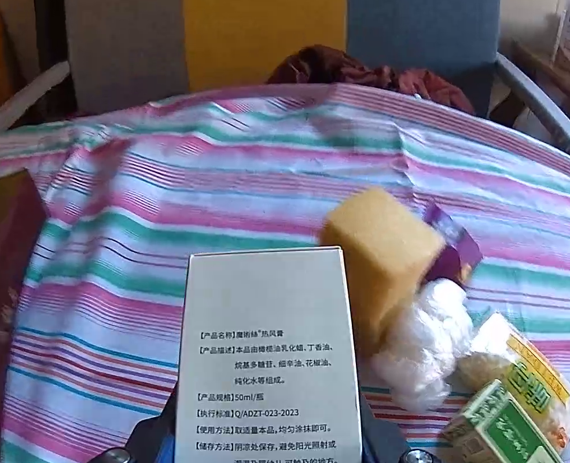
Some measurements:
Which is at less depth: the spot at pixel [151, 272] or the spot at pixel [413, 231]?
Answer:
the spot at pixel [413, 231]
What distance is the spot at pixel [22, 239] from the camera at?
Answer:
21.4 cm
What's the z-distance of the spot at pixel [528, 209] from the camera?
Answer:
27.8 cm
